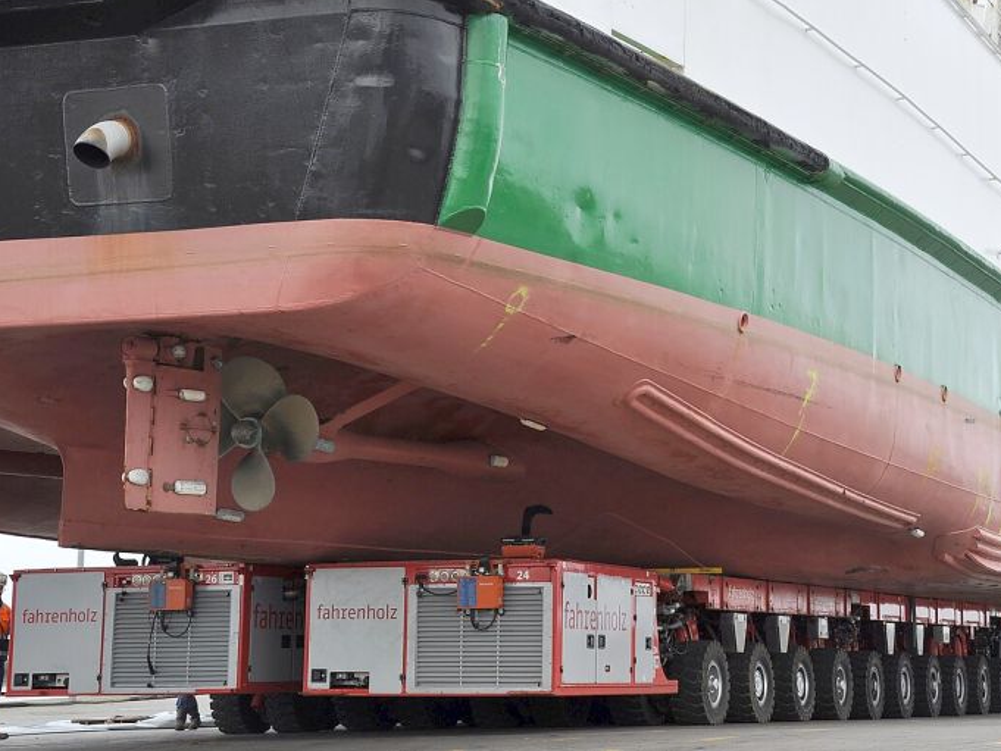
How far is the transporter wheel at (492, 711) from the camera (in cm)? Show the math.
Edges: (469, 714), (520, 714)
Real span: about 36.5 cm
Apparent span = 520 - 469 = 51 px
Focal length: about 1650 px
Depth = focal length * real span / apparent span = 1650 * 36.5 / 51 = 1180.9 cm
